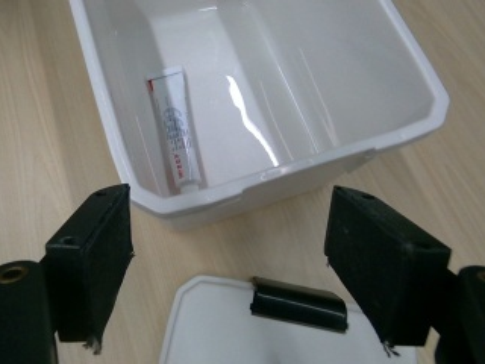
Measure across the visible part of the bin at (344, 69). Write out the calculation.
True span ≈ 18.4 cm
Edge pixels: (101, 122), (412, 35)
Apparent span = sqrt((412 - 101)^2 + (122 - 35)^2) = 323 px
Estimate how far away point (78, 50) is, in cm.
33.3
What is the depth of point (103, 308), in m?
0.08
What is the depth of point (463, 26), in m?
0.36
